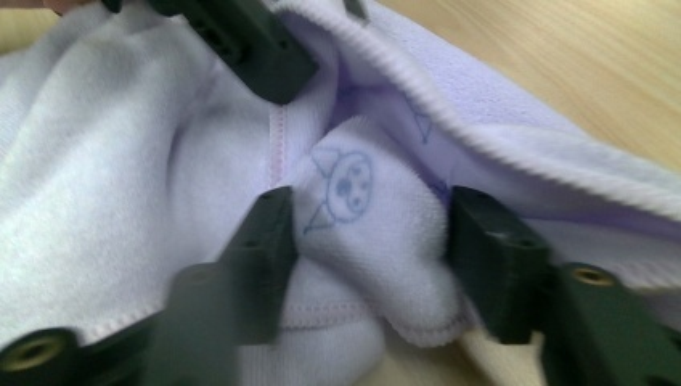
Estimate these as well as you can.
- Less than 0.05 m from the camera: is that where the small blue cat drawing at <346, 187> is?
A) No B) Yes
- A) No
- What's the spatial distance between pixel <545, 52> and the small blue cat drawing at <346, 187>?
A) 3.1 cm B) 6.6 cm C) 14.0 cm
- C) 14.0 cm
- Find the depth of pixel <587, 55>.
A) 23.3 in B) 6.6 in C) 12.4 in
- B) 6.6 in
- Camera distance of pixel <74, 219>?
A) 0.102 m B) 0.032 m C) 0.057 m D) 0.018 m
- A) 0.102 m
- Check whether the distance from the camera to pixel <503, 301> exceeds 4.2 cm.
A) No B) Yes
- B) Yes
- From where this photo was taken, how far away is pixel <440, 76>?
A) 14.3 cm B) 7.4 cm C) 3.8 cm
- A) 14.3 cm
